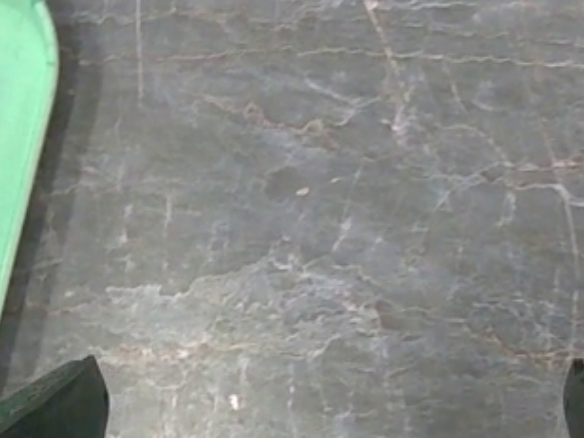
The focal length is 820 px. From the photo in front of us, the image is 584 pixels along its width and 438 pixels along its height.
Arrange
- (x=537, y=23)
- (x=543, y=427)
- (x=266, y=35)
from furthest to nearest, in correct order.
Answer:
(x=266, y=35) → (x=537, y=23) → (x=543, y=427)

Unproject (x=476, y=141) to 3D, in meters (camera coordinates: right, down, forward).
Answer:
(0.062, -0.025, 0.272)

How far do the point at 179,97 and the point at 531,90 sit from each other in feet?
0.400

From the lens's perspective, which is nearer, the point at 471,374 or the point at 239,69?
the point at 471,374

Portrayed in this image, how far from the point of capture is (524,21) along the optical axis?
10.80 inches

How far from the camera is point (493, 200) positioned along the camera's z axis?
0.877 ft

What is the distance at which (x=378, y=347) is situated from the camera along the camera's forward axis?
268 millimetres

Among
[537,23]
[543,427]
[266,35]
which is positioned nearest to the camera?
[543,427]

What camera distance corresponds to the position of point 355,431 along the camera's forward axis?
26.5 centimetres

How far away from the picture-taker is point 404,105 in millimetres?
279

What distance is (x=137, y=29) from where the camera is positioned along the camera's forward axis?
1.001ft

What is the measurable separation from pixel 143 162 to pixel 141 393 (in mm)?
81

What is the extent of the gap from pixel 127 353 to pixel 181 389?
0.023m

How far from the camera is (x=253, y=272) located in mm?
281

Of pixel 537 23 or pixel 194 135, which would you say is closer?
pixel 537 23

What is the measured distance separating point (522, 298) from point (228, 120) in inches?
4.64

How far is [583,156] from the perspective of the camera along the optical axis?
0.863 feet

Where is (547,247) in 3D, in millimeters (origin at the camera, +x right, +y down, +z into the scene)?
(83, 9, 261)

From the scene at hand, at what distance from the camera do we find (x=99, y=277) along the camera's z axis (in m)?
0.293

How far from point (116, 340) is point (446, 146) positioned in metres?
0.132

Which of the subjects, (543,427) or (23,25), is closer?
(543,427)

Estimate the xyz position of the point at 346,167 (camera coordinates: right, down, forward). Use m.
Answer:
(0.019, -0.017, 0.280)

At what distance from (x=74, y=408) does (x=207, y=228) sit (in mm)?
156
